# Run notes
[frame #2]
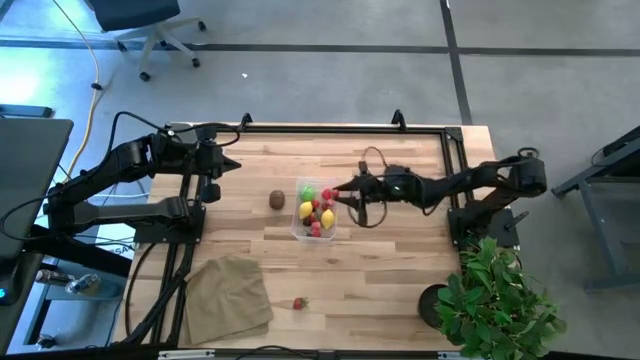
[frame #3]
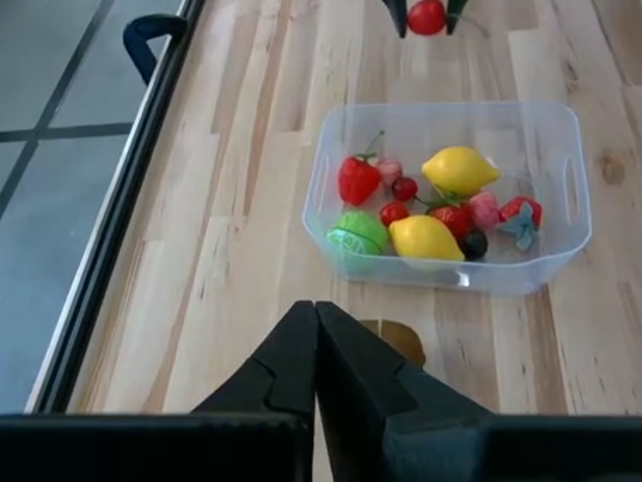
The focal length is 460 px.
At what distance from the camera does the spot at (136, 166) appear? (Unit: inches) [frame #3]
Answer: ~20.2 inches
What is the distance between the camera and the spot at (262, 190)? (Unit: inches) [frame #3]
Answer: ~18.4 inches
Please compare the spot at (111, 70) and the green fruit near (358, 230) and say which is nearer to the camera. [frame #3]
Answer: The green fruit near (358, 230)
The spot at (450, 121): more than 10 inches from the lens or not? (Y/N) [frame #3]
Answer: Y
